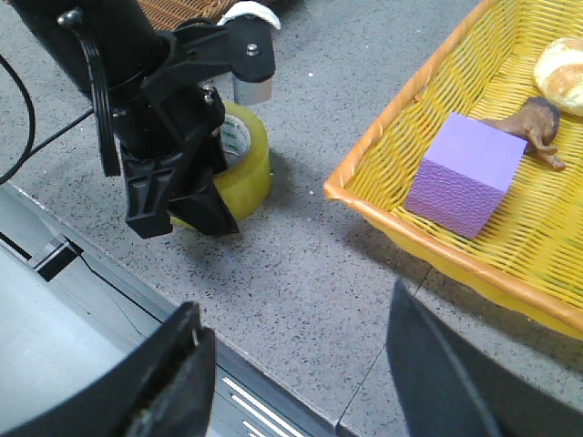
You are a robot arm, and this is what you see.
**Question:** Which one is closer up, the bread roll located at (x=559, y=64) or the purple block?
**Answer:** the purple block

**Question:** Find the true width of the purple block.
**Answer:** 5.8 centimetres

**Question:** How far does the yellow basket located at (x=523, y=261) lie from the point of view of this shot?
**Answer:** 33.9 centimetres

